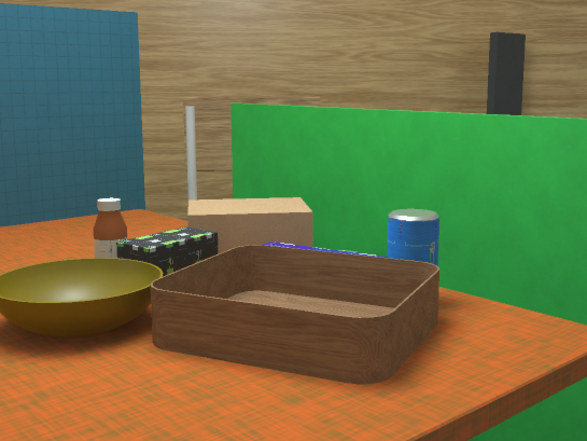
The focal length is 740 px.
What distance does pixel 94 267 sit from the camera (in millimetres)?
984

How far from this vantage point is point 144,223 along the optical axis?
1.518m

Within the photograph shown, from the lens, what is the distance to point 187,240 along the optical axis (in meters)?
1.021

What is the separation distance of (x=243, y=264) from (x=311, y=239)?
0.155 m

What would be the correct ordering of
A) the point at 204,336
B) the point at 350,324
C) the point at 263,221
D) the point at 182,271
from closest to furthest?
the point at 350,324, the point at 204,336, the point at 182,271, the point at 263,221

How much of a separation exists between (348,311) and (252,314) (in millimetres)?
212

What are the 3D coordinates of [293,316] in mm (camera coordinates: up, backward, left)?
(-95, -737, 0)

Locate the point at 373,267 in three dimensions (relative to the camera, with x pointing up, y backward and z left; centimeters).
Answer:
(-6.1, -95.0, -10.3)

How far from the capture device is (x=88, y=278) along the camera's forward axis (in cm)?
98.0

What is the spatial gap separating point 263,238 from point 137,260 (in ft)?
0.704

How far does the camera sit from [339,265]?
97.0cm

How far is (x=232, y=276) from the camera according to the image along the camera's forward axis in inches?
39.34

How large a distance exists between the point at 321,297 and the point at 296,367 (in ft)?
0.824

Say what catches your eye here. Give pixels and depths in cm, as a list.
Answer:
- bin (294, 329): 73.9 cm
- bowl (70, 288): 96.9 cm

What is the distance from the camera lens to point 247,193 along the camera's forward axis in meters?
1.828

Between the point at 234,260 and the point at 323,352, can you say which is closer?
the point at 323,352

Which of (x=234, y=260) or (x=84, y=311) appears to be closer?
(x=84, y=311)

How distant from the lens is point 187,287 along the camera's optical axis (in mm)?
904
